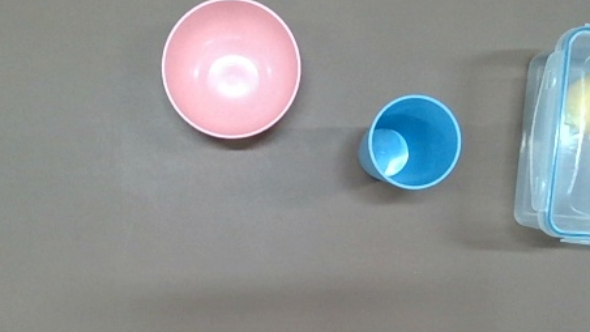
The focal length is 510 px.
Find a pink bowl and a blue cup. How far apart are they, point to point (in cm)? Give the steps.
Pink bowl: pixel (232, 56), depth ≈ 52.7 cm
Blue cup: pixel (409, 150), depth ≈ 54.5 cm
Difference across the image ≈ 21.2 cm
Depth difference = 54.5 − 52.7 = 1.8 cm
Total distance = √(difference across the image² + depth difference²) = √(21.2² + 1.8²) = 21.3 cm
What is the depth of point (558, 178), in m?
0.505
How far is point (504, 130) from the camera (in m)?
0.556
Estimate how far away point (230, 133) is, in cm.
50.7
